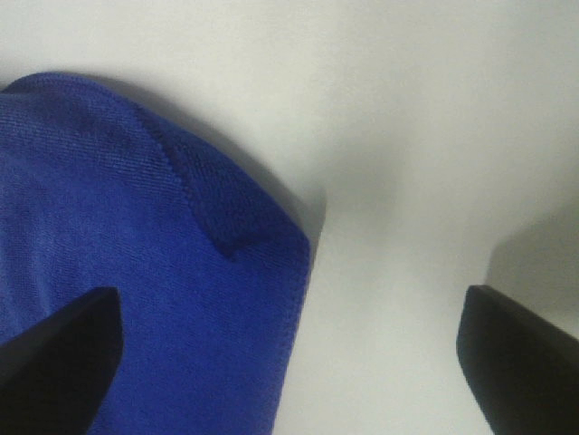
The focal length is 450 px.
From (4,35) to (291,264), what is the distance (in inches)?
5.77

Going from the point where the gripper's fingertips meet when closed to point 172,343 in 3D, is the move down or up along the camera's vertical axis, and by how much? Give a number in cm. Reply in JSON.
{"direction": "down", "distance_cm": 2.8}

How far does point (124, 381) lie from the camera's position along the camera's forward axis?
209mm

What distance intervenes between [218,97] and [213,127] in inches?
0.41

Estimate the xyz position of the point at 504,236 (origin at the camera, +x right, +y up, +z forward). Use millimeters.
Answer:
(62, -10, 131)

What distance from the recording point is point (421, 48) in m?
0.12

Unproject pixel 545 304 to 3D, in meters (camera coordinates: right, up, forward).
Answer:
(0.074, -0.030, 0.132)

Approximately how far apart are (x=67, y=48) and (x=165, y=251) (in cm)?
8.5

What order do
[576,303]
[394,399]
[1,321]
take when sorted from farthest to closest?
[1,321] > [394,399] > [576,303]

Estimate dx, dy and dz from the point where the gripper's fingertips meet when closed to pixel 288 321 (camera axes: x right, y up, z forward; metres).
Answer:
(-0.001, -0.012, 0.044)

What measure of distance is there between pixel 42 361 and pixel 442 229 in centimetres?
10.8

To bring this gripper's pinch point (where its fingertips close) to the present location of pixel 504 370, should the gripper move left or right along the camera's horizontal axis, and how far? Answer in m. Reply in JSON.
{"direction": "right", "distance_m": 0.047}

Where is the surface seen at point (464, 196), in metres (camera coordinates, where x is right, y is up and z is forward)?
(0.051, 0.002, 0.132)

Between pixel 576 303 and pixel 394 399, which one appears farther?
pixel 394 399

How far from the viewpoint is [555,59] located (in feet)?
0.38

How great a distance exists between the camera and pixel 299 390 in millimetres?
178

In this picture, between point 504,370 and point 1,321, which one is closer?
point 504,370

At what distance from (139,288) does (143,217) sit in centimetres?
3.4

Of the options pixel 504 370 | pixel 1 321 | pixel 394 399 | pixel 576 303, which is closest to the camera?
pixel 504 370

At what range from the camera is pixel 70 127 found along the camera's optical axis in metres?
0.17

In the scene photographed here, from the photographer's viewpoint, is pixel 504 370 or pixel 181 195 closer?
pixel 504 370

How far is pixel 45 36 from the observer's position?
175 mm

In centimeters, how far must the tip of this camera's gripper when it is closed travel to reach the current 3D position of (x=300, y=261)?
3.8

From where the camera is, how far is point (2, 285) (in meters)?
0.22

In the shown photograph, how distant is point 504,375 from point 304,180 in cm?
8.0

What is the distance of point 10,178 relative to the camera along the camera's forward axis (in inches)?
7.69

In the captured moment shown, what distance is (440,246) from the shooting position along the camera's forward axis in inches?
5.48
